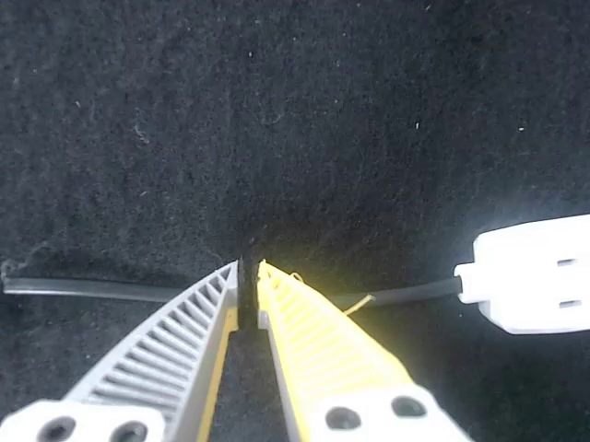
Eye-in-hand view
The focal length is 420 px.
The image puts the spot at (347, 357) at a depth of 9 cm.
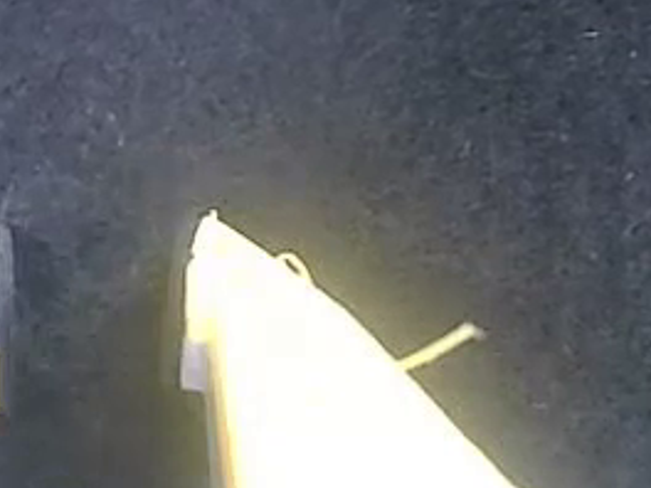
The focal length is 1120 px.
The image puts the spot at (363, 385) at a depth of 10 cm.
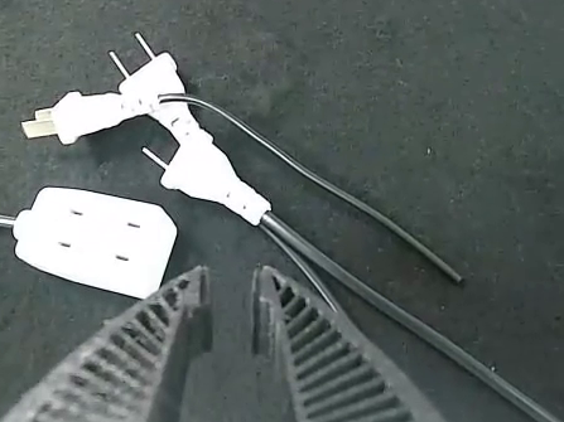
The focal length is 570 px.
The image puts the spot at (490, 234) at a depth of 21 cm.
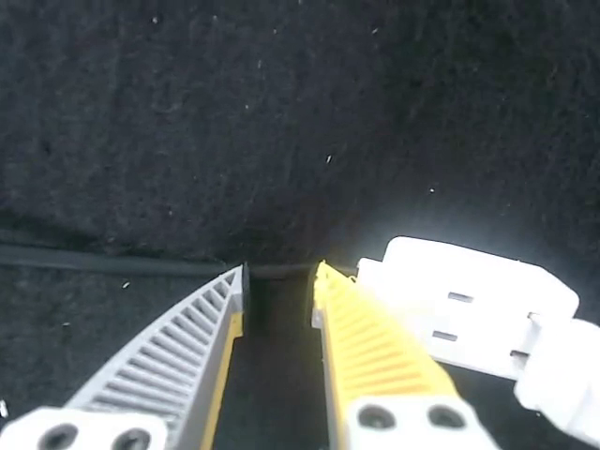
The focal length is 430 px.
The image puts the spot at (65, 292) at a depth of 11 cm.
